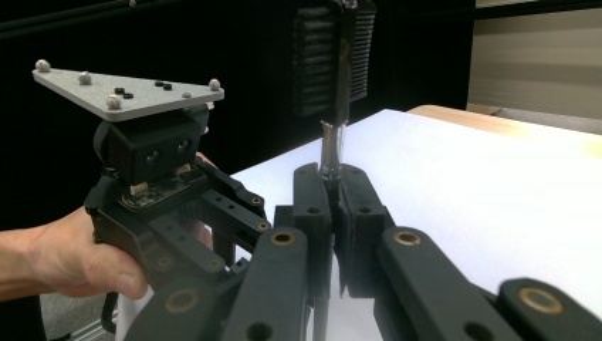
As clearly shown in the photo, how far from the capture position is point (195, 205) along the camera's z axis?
0.186m

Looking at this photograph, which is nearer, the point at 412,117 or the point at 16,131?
the point at 412,117

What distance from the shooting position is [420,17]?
3.947 feet

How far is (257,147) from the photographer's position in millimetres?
1199

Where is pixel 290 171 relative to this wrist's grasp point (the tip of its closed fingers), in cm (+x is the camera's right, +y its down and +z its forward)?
(-2.4, -0.4, 35.3)

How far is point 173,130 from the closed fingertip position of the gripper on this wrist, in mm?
103

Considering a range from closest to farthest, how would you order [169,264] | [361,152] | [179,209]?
1. [169,264]
2. [179,209]
3. [361,152]

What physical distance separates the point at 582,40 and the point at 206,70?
1.363m

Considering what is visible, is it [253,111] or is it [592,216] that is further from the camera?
[253,111]

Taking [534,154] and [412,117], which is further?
[412,117]

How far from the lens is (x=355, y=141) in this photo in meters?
0.506

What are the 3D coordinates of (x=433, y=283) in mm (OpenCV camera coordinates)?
(24, 20, 55)

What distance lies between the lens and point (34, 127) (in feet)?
2.701

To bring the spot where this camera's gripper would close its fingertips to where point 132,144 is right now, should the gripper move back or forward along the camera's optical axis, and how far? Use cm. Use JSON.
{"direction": "forward", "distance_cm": 4.1}

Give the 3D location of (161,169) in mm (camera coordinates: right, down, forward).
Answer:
(-80, 0, 176)

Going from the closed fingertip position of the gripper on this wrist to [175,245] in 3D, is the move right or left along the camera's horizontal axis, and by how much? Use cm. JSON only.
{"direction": "left", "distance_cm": 6.8}

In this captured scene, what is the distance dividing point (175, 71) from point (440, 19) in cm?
97.0

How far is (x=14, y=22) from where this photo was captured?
2.520ft

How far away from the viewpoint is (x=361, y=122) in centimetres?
57.0

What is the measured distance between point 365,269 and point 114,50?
1049 millimetres

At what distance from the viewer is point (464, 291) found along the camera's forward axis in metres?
0.052

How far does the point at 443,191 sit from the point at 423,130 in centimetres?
17.0

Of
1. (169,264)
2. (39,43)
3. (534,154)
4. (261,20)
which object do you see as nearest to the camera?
(169,264)

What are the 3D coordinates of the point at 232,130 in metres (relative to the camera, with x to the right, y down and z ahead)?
(-0.249, -0.145, 1.128)

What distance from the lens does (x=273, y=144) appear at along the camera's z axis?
1233 mm

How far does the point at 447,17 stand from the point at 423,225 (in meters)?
1.106

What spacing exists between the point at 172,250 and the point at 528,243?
0.274m
